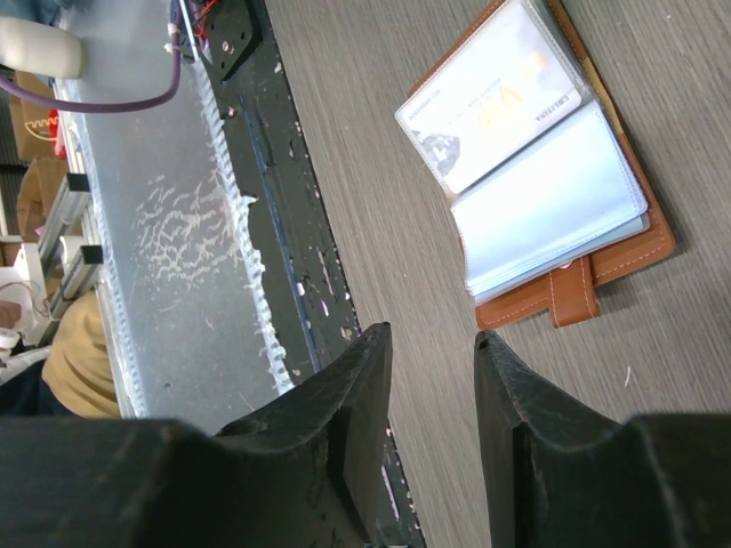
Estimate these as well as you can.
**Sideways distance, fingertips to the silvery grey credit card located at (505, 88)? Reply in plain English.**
In the left-right direction, the silvery grey credit card located at (505, 88) is displaced from the claw by 0.034 metres right.

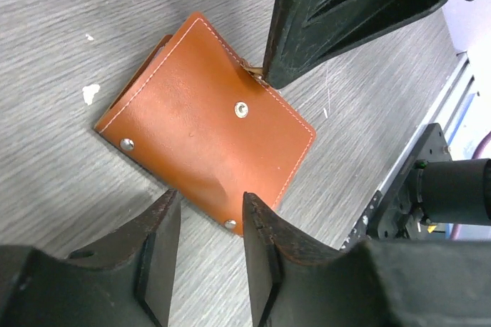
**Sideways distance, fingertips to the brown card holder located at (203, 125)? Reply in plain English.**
In the left-right direction, the brown card holder is displaced from the claw by 0.003 metres left.

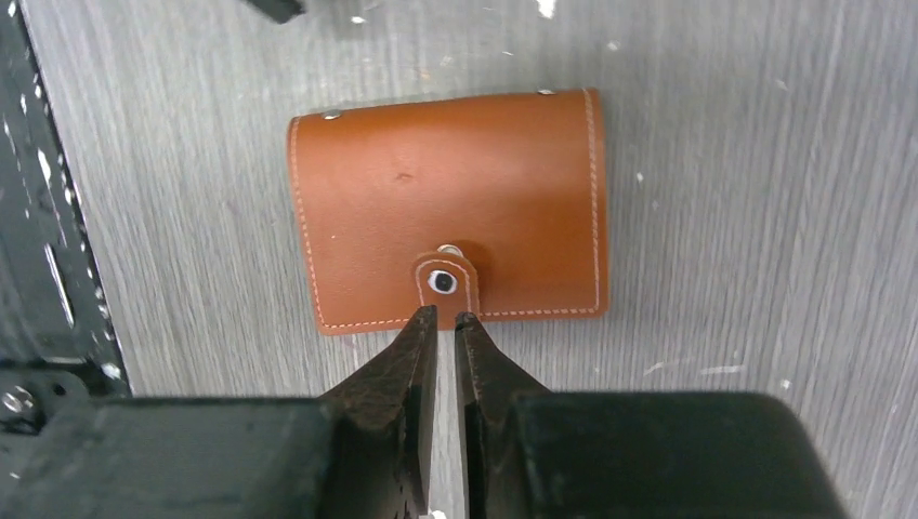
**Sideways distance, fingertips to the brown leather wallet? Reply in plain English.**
In the left-right direction, the brown leather wallet is displaced from the claw by 0.002 metres right.

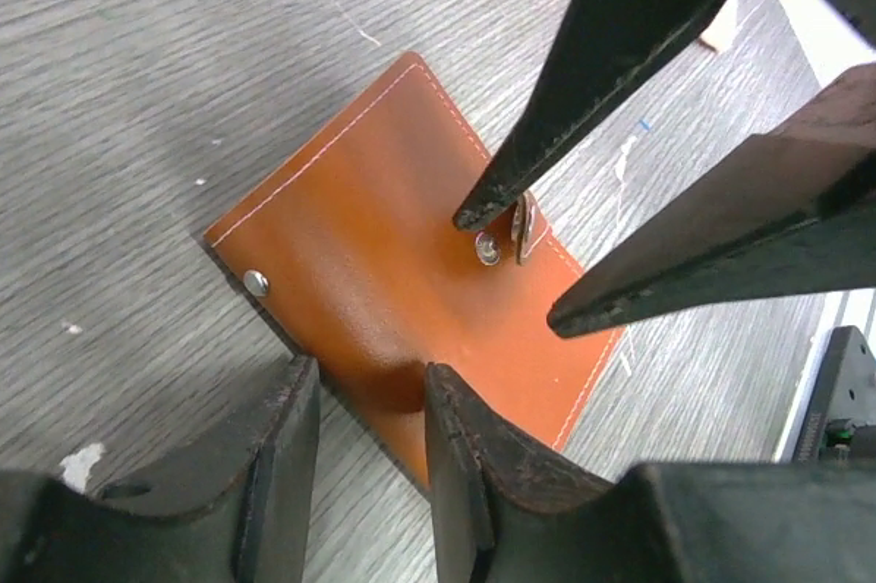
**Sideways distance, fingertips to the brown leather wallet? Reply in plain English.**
In the left-right direction, the brown leather wallet is displaced from the claw by 0.005 metres right.

